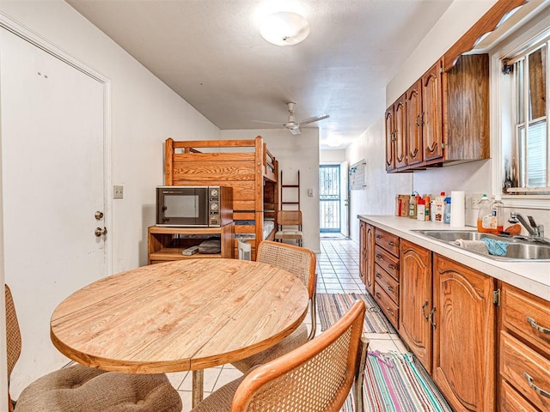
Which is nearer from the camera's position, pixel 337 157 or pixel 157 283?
pixel 157 283

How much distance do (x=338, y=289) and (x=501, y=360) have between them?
2.22 meters

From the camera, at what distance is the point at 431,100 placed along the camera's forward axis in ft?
6.54

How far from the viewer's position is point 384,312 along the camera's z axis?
90.5 inches

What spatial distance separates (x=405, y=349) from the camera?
194 cm

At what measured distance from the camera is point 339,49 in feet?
7.91

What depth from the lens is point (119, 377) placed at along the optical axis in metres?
0.92

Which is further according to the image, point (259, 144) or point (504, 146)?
point (259, 144)

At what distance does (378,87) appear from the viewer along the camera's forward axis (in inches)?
129

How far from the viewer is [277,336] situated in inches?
29.5

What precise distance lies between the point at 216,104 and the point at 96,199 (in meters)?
2.34

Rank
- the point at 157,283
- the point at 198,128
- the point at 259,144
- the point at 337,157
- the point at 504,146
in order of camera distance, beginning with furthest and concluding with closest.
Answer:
the point at 337,157 > the point at 198,128 > the point at 259,144 > the point at 504,146 > the point at 157,283

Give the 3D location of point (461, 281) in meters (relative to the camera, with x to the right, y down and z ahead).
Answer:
(0.84, 0.34, 1.22)

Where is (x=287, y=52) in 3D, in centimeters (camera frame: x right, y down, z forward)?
(11, -140, 246)

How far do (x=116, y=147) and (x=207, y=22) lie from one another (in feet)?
4.00

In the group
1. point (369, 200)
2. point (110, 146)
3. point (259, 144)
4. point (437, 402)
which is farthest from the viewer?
point (369, 200)

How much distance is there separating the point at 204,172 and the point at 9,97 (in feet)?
4.83

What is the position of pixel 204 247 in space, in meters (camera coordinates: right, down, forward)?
(-0.62, 0.37, 2.40)

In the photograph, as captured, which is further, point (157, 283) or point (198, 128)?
point (198, 128)

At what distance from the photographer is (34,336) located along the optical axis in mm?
1583

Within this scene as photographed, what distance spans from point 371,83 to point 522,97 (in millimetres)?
1739

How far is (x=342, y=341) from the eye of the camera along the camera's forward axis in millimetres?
633

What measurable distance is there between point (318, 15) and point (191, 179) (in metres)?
1.79
